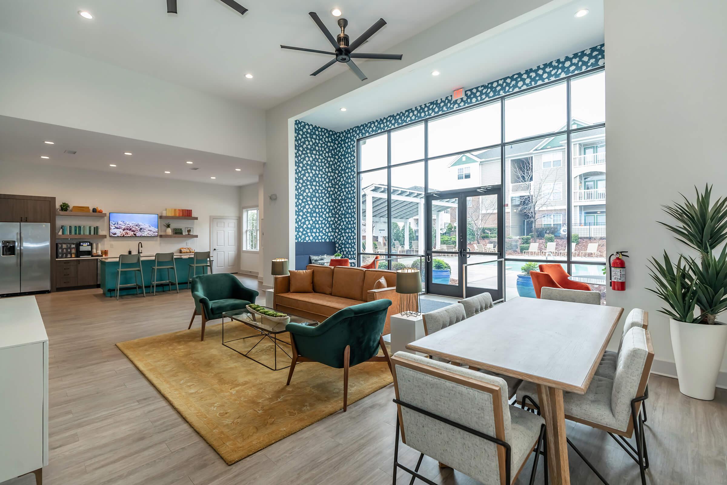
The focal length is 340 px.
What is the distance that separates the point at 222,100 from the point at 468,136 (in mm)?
5074

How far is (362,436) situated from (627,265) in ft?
10.1

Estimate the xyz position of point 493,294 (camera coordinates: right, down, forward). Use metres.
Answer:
(2.45, 0.98, 6.34)

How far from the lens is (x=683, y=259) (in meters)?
3.04

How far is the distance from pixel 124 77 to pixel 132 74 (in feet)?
0.51

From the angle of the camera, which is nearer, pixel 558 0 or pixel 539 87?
pixel 558 0

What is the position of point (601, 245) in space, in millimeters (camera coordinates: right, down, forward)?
(3633, 39, 5121)

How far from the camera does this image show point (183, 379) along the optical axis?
10.5 feet

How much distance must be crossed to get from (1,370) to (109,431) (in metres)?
1.01

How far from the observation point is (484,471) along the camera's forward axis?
1330mm

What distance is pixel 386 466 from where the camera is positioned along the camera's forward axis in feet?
6.48

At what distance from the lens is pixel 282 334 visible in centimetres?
475

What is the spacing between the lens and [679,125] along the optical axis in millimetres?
3098

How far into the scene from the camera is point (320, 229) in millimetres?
8250

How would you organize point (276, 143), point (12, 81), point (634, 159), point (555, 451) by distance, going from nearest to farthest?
1. point (555, 451)
2. point (634, 159)
3. point (12, 81)
4. point (276, 143)

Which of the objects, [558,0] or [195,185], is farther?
[195,185]

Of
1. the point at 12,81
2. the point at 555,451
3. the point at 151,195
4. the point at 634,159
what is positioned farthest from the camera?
the point at 151,195

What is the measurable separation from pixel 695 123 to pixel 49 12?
23.9 feet

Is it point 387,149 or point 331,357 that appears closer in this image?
point 331,357

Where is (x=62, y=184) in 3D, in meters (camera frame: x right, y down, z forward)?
(-7.71, -1.49, 8.61)

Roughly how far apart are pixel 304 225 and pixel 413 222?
251 cm

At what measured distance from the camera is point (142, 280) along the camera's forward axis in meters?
7.50

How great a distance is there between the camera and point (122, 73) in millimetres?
5684
